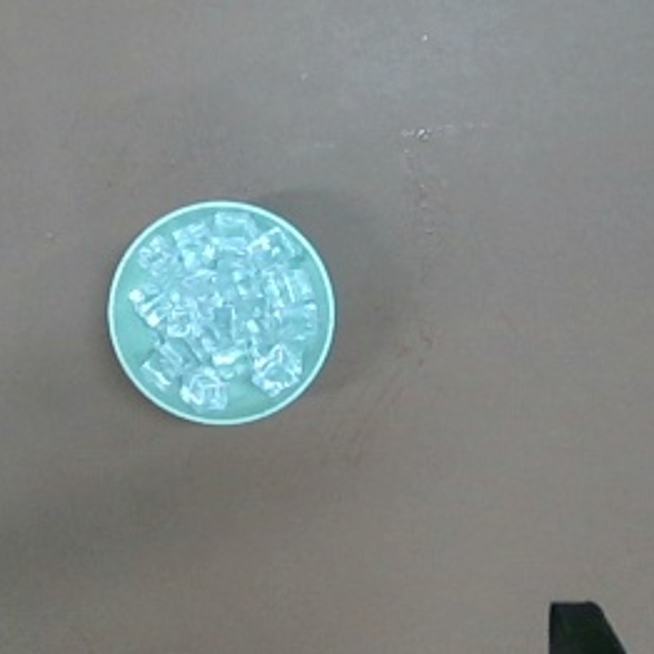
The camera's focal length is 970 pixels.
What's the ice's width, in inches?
Approx. 4.0 inches.
